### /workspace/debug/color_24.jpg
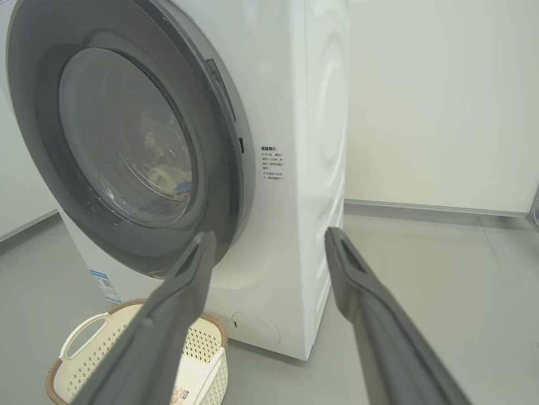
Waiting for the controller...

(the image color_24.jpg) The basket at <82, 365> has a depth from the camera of 20in.
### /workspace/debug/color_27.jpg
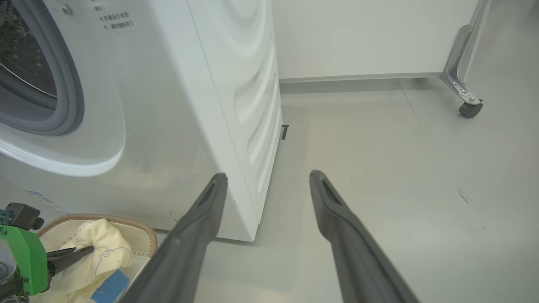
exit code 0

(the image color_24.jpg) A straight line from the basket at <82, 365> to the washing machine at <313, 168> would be 22in long.
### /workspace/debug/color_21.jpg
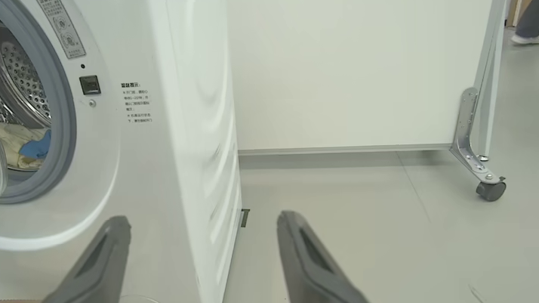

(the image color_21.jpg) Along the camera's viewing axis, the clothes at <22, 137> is 22in out.
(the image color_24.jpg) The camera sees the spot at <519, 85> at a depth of 29in.
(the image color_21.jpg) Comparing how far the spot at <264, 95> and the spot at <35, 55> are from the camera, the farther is the spot at <264, 95>.
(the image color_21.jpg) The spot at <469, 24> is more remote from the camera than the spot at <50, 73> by 24in.
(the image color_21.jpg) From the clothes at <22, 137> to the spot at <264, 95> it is 25in.
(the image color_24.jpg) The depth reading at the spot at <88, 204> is 22in.
